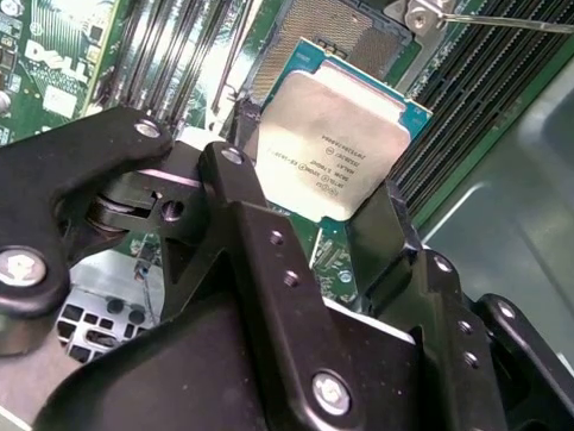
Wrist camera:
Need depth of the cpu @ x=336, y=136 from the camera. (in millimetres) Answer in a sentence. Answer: The range from the camera to the cpu @ x=336, y=136 is 142 millimetres.
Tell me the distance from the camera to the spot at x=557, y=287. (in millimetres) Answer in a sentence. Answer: The depth of the spot at x=557, y=287 is 166 millimetres.
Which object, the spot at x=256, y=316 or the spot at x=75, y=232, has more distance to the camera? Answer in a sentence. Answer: Comparing the spot at x=75, y=232 and the spot at x=256, y=316, the more distant object is the spot at x=75, y=232.
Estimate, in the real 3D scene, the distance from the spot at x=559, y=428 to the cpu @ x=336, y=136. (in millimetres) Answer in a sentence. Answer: The cpu @ x=336, y=136 lies at a distance from the spot at x=559, y=428 of about 90 millimetres.
